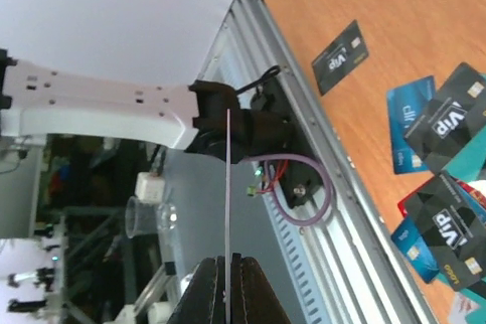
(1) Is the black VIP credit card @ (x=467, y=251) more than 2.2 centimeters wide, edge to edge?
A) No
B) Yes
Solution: B
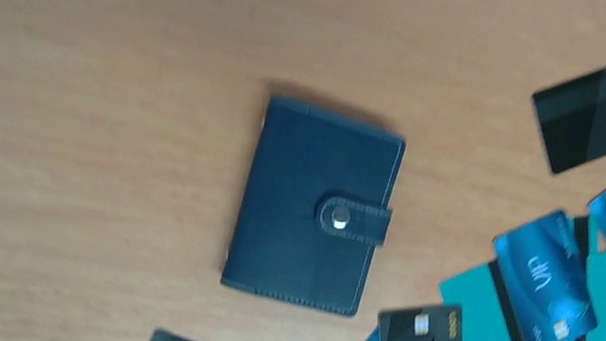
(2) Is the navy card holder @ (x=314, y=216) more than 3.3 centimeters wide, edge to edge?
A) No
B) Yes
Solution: B
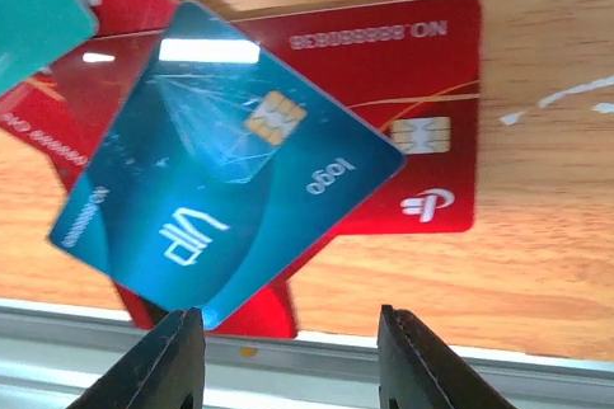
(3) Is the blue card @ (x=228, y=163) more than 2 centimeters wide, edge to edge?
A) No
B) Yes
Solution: B
